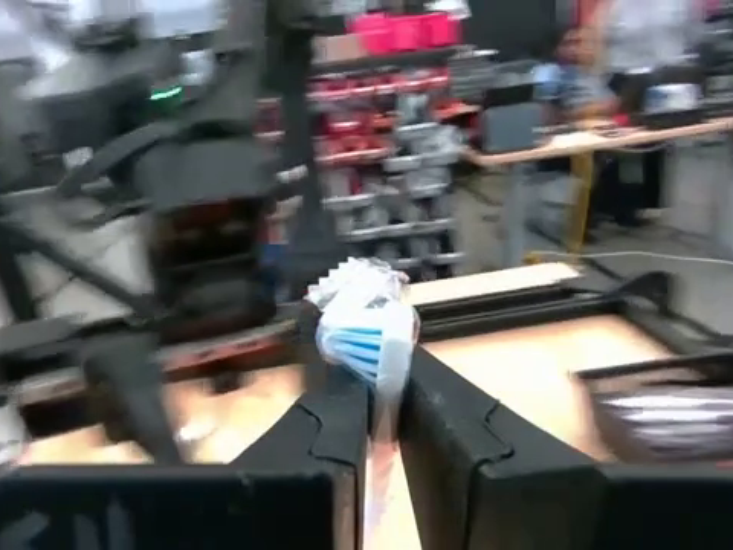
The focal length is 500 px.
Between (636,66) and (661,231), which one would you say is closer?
(636,66)

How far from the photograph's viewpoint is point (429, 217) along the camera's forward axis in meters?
2.266

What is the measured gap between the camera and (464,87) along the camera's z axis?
7.130 feet

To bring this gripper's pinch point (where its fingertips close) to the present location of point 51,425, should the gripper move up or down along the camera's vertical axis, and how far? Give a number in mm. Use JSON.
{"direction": "down", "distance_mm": 48}

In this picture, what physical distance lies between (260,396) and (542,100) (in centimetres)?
220.6

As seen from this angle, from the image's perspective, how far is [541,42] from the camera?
3.945 m

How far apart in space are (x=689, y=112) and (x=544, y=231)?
1142mm

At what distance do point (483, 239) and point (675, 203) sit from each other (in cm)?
135.8

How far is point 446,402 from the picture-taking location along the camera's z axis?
76 millimetres

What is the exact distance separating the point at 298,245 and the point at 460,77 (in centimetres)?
185.7

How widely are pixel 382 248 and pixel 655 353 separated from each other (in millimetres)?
1772

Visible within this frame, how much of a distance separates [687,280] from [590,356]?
2369 millimetres

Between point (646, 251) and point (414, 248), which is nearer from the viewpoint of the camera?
point (414, 248)

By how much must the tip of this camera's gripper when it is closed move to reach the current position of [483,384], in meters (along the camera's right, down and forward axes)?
(0.123, 0.099, 0.435)

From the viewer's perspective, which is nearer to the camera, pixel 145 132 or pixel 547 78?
pixel 145 132

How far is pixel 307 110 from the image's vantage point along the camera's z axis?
1.735 ft

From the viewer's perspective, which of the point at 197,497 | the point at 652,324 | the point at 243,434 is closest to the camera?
the point at 197,497

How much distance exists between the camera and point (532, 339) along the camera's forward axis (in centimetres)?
62.0

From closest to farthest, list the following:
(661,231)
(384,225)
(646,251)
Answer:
(384,225) < (646,251) < (661,231)

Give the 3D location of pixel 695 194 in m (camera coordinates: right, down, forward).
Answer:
(2.265, -0.554, 3.576)

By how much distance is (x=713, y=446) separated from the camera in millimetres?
380

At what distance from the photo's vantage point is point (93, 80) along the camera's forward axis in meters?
0.213

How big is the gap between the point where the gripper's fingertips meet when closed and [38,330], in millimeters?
167

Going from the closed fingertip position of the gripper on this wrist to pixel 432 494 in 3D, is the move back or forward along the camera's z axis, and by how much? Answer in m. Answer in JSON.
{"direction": "back", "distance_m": 0.035}

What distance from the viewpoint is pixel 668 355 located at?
0.563m

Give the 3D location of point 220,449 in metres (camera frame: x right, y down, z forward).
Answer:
(-0.147, 0.176, 0.484)

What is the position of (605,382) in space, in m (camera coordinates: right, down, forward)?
(0.213, 0.097, 0.458)
